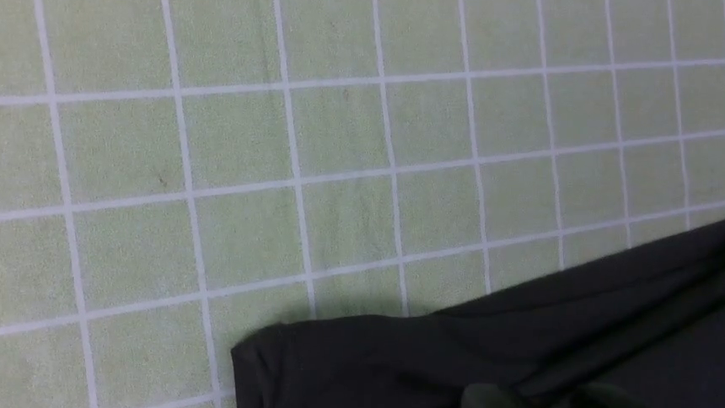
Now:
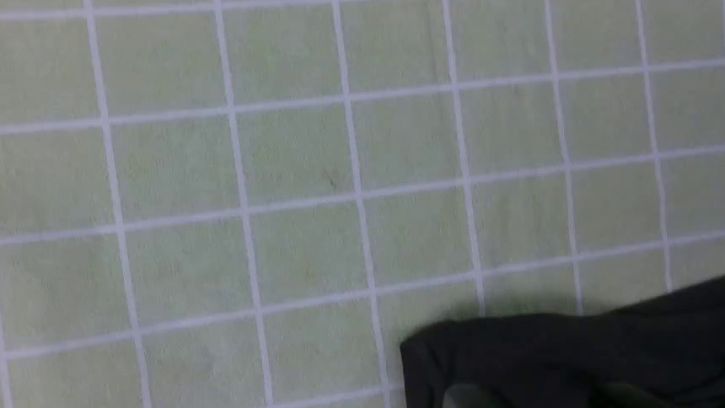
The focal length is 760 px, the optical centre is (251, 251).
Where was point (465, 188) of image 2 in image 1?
[296, 189]
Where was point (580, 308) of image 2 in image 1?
[405, 309]
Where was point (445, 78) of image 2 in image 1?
[276, 77]
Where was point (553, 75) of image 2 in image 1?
[380, 78]
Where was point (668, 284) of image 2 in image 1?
[487, 286]
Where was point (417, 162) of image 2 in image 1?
[250, 161]
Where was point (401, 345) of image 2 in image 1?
[232, 350]
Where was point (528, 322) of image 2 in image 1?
[358, 322]
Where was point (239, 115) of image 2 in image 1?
[61, 106]
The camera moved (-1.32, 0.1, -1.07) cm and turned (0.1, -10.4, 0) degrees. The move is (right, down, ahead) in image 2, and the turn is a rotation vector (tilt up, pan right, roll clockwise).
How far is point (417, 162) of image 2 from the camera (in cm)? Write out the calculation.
Match in image 1: (250, 161)
Lens distortion: small
With the camera's turn undone = (250, 161) rotated by (-0.1, 10.4, 0) degrees = (389, 161)
Shift in x = 389 − 417 = -28 px
Pixels from centre = 389 − 251 = 138 px
Depth = (focal length × move right − pixels from centre × move ahead) ÷ shift = (760 × (-1.32) − 138 × (-1.07)) ÷ (-28) = (-1003.2 − (-147.66)) ÷ (-28) = -855.54 ÷ (-28) = 30.6 cm
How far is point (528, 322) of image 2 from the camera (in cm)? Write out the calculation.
Match in image 1: (358, 322)
Lens distortion: small
With the camera's turn undone = (358, 322) rotated by (-0.1, 10.4, 0) degrees = (504, 326)
Shift in x = 504 − 528 = -24 px
Pixels from centre = 504 − 251 = 253 px
Depth = (focal length × move right − pixels from centre × move ahead) ÷ shift = (760 × (-1.32) − 253 × (-1.07)) ÷ (-24) = (-1003.2 − (-270.71)) ÷ (-24) = -732.49 ÷ (-24) = 30.5 cm
